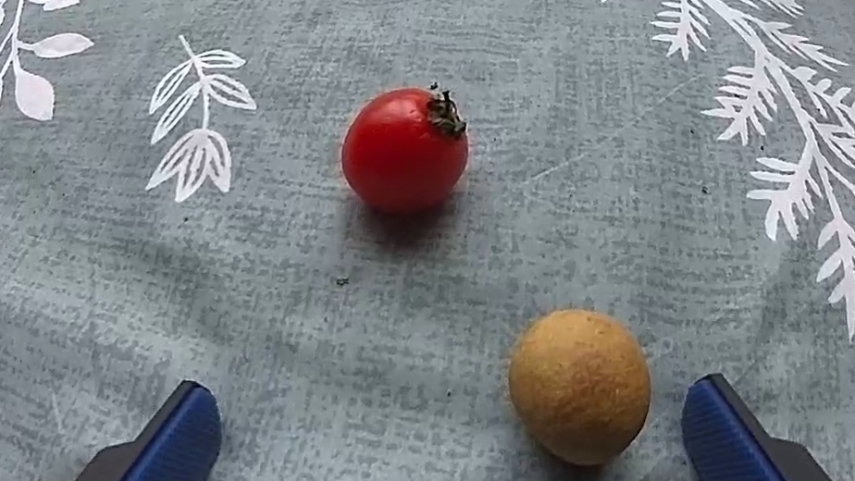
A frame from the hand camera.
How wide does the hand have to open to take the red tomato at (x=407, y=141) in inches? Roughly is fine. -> 1 in
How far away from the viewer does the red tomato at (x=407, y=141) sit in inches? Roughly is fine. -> 5 in
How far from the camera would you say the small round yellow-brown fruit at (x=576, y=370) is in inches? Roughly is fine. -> 4 in
